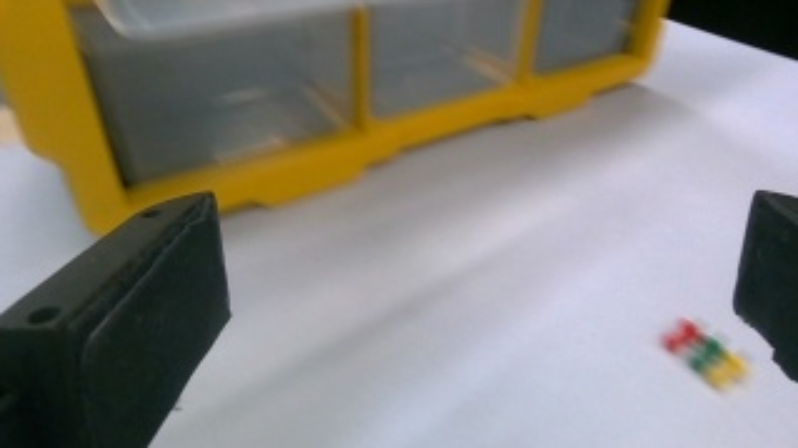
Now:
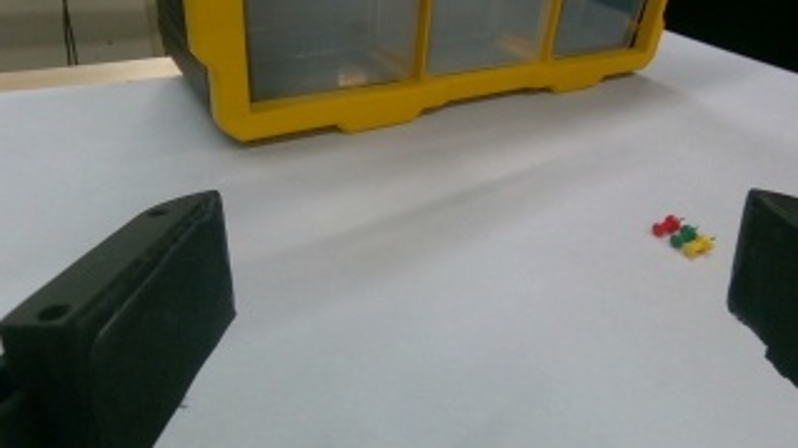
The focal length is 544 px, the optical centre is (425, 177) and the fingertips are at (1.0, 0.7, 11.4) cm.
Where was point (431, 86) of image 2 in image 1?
[377, 135]
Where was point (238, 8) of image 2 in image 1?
[79, 81]
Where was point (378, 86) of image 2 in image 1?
[309, 142]
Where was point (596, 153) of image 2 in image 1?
[588, 214]
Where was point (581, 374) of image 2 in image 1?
out of view
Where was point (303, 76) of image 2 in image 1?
[203, 142]
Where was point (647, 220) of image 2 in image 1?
[656, 325]
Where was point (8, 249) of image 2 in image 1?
out of view
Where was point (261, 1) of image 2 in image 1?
[117, 60]
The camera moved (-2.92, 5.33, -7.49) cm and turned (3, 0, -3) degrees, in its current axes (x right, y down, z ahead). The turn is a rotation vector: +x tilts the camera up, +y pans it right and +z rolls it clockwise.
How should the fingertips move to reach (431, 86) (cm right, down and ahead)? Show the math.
Same point in image 1: (377, 135)
Lens distortion: small
Without the rotation = (377, 135) rotated by (-3, 0, 3) degrees = (379, 161)
Parallax in y = 161 - 86 = 75 px
Pixels from centre = 161 - 177 = -16 px
Depth = (focal length * move down - pixels from centre * move ahead) / parallax = (544 * 5.33 - (-16) * (-7.49)) / 75 = (2899.52 - 119.84) / 75 = 2779.68 / 75 = 37.1 cm
Right of the camera = (x - centre x) * depth / focal length = (431 - 425) * 37.1 / 544 = 0.4 cm
Down from the camera = (y - centre y) * depth / focal length = (86 - 177) * 37.1 / 544 = -6.2 cm
Offset = (right, down, depth) - fingertips = (0.4, -6.2, 37.1) - (1.0, 0.7, 11.4) = (-0.6, -6.9, 25.7) cm
Would the fingertips close on that exact spot? no
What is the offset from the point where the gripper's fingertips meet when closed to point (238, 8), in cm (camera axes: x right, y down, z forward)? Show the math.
Same point in image 1: (79, 81)
Lens distortion: small
Without the rotation = (79, 81) rotated by (-3, 0, 3) degrees = (87, 92)
Parallax in x = 87 - 238 = -151 px
Pixels from centre = 87 - 425 = -338 px
Depth = (focal length * move right - pixels from centre * move ahead) / parallax = (544 * (-2.92) - (-338) * (-7.49)) / (-151) = (-1588.48 - 2531.62) / (-151) = -4120.1 / (-151) = 27.3 cm
Right of the camera = (x - centre x) * depth / focal length = (238 - 425) * 27.3 / 544 = -9.4 cm
Down from the camera = (y - centre y) * depth / focal length = (8 - 177) * 27.3 / 544 = -8.5 cm
Offset = (right, down, depth) - fingertips = (-9.4, -8.5, 27.3) - (1.0, 0.7, 11.4) = (-10.4, -9.2, 15.9) cm
Would the fingertips close on that exact spot? no
